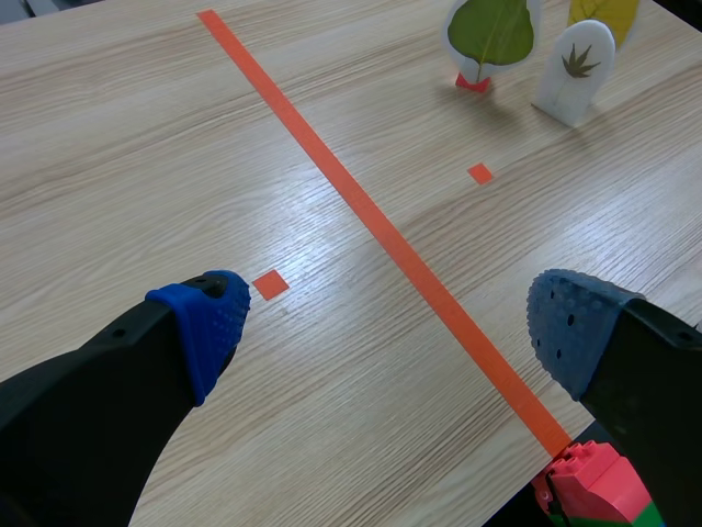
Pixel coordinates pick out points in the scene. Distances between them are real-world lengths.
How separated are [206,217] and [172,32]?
0.23 metres

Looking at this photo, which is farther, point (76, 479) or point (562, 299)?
point (562, 299)

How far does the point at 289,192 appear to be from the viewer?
361 mm

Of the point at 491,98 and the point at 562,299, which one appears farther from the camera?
the point at 491,98

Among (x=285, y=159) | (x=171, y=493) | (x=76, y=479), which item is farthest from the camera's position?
(x=285, y=159)

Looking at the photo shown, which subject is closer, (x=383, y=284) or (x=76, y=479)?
(x=76, y=479)

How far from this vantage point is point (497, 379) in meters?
0.31

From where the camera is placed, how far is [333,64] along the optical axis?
439 mm

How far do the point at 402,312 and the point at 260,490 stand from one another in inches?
5.96

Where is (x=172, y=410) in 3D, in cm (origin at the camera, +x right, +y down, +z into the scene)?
(-4.0, 3.0, 9.3)

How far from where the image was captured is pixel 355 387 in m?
0.29

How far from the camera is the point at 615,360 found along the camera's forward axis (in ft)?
0.29

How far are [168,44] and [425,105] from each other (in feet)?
0.87

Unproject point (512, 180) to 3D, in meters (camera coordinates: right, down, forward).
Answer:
(0.144, -0.084, 0.392)

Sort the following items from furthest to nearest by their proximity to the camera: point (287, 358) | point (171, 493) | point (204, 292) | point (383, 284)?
1. point (383, 284)
2. point (287, 358)
3. point (171, 493)
4. point (204, 292)

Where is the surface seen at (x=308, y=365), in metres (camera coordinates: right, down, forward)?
(-0.032, 0.064, 0.298)

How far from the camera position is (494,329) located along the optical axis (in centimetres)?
32.4

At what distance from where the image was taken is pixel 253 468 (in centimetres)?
26.5

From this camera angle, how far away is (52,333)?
0.29m

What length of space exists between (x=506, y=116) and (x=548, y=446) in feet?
1.01

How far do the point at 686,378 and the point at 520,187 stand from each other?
1.123 ft

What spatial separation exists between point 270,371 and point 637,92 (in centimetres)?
48.6

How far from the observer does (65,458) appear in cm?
6.6
